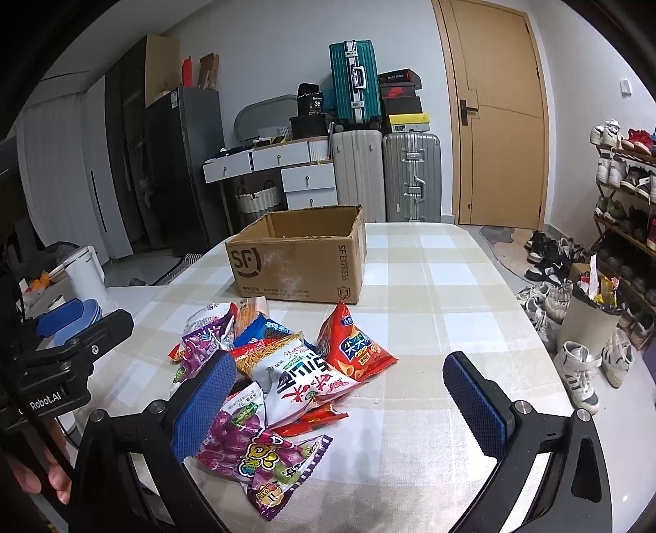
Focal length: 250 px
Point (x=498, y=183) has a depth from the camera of 2.01 m.
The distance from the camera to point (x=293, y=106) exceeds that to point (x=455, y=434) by 1.52 m.
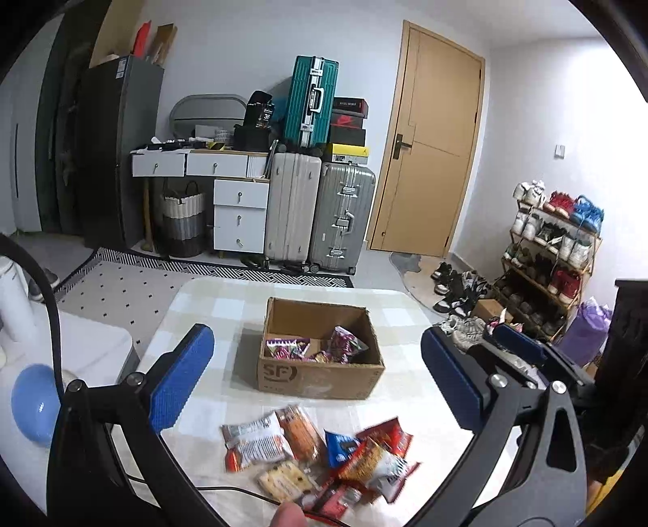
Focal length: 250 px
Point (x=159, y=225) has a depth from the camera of 1.75 m.
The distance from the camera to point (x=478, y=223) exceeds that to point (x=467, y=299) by 0.63 m.
